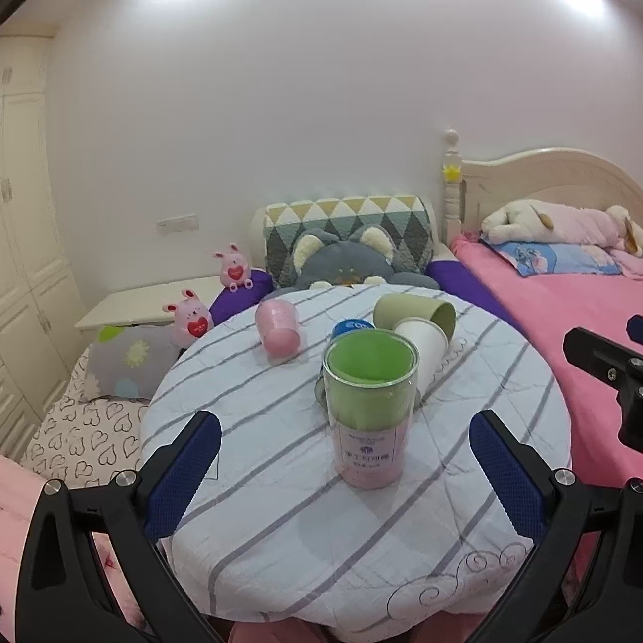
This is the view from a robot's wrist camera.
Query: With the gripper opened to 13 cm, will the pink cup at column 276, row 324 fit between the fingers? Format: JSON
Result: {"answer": true}
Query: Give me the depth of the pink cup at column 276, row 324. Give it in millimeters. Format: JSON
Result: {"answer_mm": 414}
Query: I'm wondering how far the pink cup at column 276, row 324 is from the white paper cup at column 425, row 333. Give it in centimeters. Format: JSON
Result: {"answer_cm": 19.9}
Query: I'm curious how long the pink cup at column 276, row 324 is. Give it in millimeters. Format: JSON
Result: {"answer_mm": 89}
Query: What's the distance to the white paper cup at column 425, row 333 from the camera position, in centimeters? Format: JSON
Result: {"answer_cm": 34.4}
